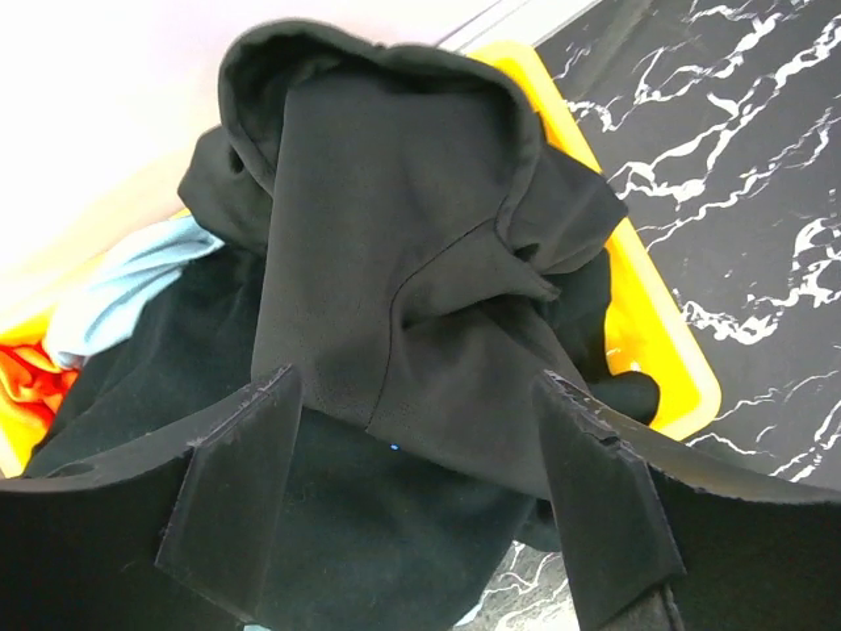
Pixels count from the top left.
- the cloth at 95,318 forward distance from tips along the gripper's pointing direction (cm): 8.8
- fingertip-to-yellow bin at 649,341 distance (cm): 21.4
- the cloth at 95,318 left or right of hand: left
